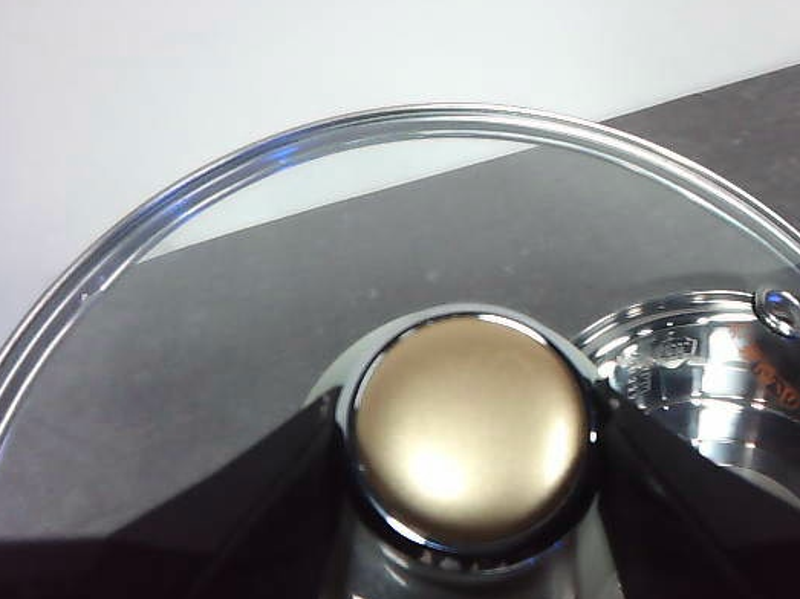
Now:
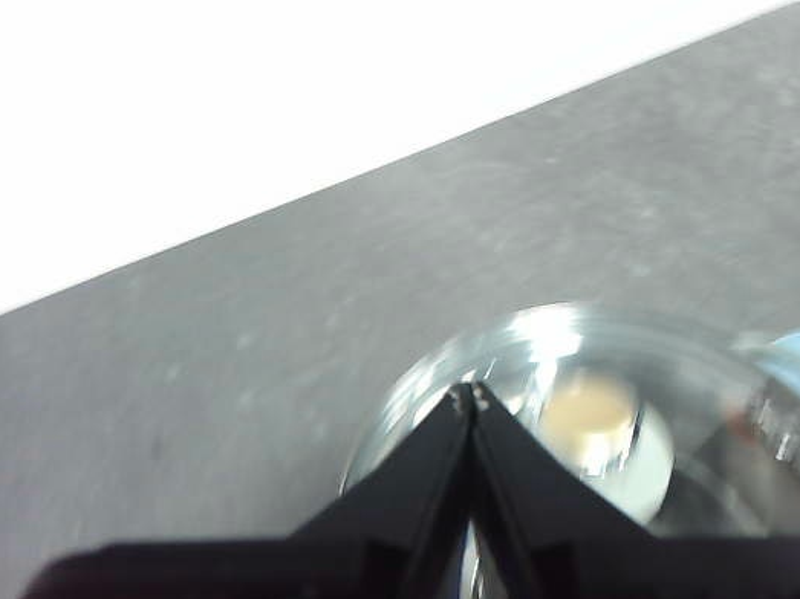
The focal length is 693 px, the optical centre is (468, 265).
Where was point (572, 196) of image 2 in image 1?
[753, 179]
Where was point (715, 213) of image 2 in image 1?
out of view
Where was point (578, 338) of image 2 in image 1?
[750, 307]
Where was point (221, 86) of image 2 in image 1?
[439, 48]
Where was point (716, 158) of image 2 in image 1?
out of view
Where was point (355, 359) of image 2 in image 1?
[531, 302]
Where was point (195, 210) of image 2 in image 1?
[401, 155]
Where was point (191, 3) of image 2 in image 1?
out of view
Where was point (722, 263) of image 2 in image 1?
out of view
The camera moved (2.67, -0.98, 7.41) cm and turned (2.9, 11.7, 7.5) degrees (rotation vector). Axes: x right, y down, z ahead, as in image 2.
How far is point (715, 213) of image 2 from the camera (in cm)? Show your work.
In image 1: out of view, so can't triangulate
Depth by eye ≈ 69.5 cm
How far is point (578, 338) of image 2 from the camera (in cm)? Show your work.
In image 1: (750, 307)
Lens distortion: small
With the camera's turn undone = (750, 307) rotated by (-2.9, -11.7, -7.5) degrees = (602, 313)
Shift in y = 313 − 338 = -25 px
Pixels from centre = 313 − 265 = 48 px
Depth = (focal length × move down − pixels from centre × move ahead) ÷ shift = (693 × (-0.98) − 48 × 7.41) ÷ (-25) = (-679.14 − 355.68) ÷ (-25) = -1034.82 ÷ (-25) = 41.4 cm
